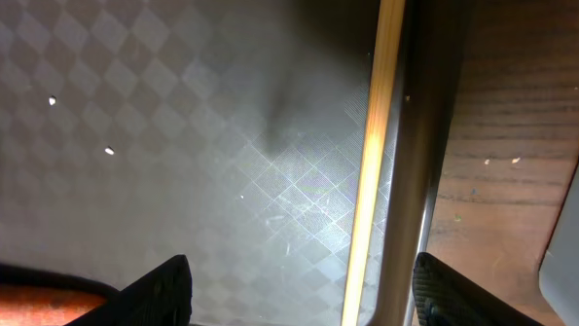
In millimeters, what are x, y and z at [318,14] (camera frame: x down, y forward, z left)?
(-51, 109, -10)

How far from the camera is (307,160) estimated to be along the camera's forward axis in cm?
13.1

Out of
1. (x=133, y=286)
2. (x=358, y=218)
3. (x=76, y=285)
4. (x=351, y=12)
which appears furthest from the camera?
(x=76, y=285)

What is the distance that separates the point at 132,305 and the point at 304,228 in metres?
0.090

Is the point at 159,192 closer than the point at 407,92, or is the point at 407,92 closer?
the point at 407,92

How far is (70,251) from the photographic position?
18.4 centimetres

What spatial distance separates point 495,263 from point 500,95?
75 millimetres

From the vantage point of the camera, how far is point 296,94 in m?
0.121

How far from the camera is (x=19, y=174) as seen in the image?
0.167 metres

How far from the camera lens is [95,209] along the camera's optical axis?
16.7 cm

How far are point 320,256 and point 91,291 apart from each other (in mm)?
148

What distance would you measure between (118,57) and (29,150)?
0.251 ft

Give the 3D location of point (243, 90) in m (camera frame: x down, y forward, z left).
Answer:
(-0.028, 0.125, 0.018)

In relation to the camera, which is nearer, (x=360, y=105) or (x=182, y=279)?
(x=182, y=279)

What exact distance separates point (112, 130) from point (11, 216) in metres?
0.099

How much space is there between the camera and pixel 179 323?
0.086 meters

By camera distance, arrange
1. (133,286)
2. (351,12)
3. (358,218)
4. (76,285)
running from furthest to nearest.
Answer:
(76,285)
(358,218)
(351,12)
(133,286)

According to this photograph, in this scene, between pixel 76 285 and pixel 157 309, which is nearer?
pixel 157 309

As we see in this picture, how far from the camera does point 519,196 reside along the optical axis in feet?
0.399

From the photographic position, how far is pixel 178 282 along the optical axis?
0.086 meters

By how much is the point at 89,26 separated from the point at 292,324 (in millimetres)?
172

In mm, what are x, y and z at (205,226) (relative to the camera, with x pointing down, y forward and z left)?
(31, 156, 41)

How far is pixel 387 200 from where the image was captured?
132mm
